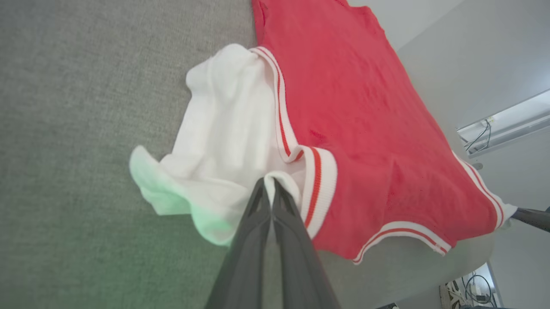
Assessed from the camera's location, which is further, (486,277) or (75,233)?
(486,277)

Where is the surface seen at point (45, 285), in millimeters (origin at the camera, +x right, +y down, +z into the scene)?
(-98, 59, 84)

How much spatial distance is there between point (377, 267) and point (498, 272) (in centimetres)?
129.7

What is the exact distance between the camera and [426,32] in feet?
2.33

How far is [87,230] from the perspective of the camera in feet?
0.31

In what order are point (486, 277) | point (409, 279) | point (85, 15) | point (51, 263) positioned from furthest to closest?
1. point (486, 277)
2. point (409, 279)
3. point (85, 15)
4. point (51, 263)

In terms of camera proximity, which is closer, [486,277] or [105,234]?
[105,234]

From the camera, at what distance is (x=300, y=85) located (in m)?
0.17

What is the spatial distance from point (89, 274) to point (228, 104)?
10.6 centimetres

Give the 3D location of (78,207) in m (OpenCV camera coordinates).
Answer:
(-0.091, 0.028, 0.095)

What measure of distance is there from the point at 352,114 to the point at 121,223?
196mm

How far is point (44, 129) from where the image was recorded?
3.69 inches

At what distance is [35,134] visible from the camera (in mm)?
92

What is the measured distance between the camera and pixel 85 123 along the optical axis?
10.3 cm

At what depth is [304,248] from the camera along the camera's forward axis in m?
0.06

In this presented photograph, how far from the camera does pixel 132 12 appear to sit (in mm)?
128

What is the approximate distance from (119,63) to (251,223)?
4.61 inches
